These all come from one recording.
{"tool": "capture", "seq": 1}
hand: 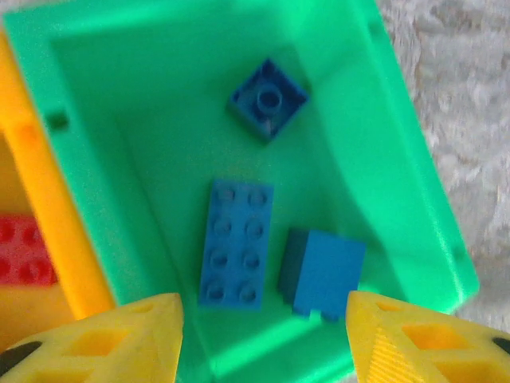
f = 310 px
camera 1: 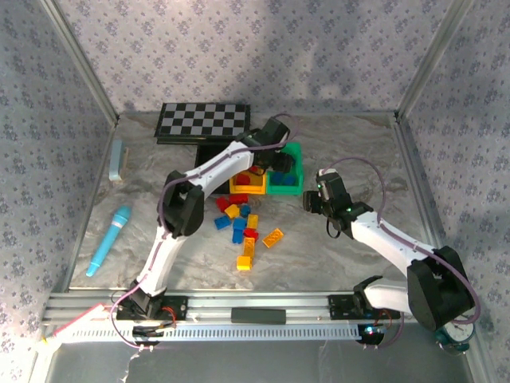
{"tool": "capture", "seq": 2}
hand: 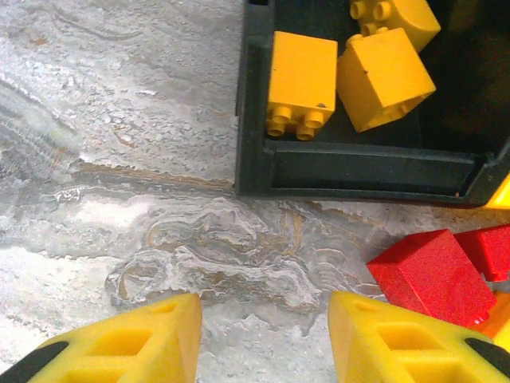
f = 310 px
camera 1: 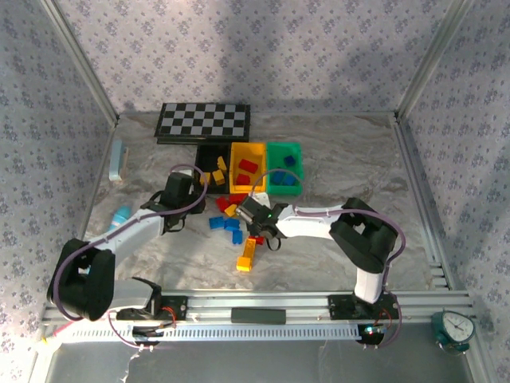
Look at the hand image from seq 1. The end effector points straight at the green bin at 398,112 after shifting 0.05 metres right and 0.05 metres up.
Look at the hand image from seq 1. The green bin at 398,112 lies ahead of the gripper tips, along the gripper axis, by 0.05 metres.
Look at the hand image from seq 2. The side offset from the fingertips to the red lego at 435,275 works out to 0.08 metres right.
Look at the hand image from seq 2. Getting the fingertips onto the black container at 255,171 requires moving 0.00 metres left, 0.02 metres up and 0.05 metres forward.
